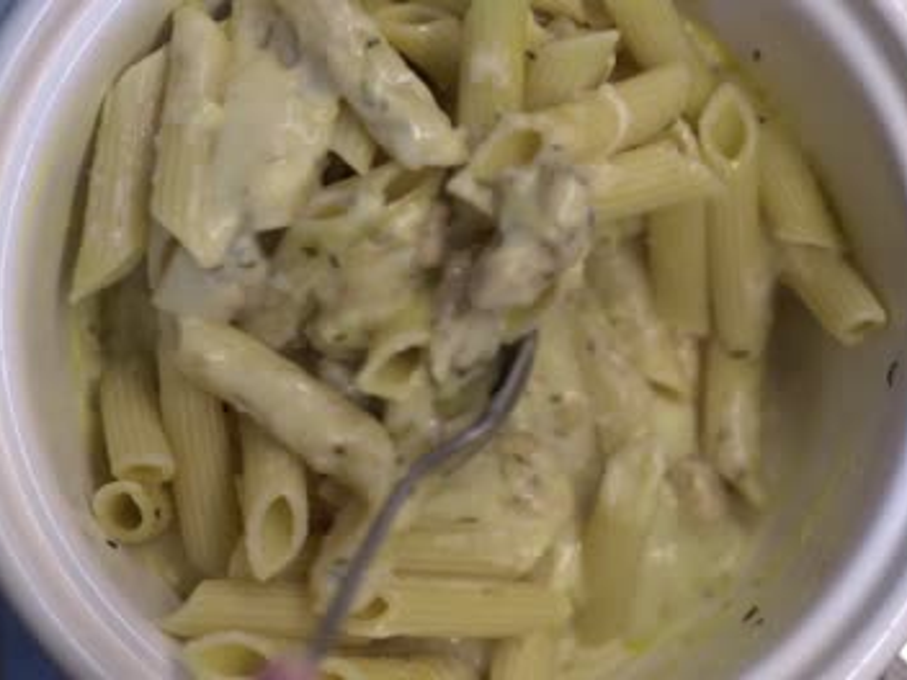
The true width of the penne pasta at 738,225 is 1.0 centimeters.
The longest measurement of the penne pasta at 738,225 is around 5.0 centimeters.
